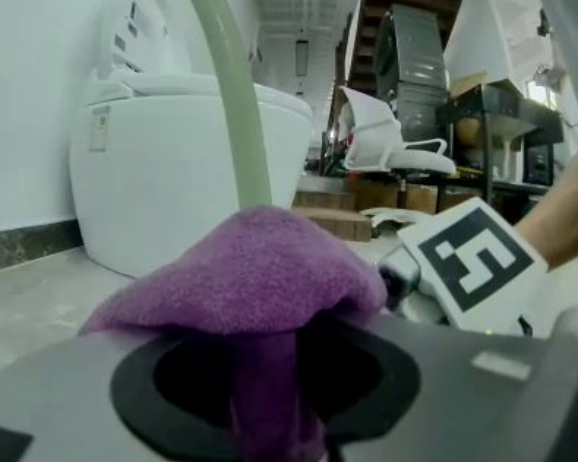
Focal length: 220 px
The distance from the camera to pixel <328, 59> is 3.114 metres.
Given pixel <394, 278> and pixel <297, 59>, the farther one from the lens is pixel <297, 59>.
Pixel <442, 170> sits 0.955 metres from the camera.
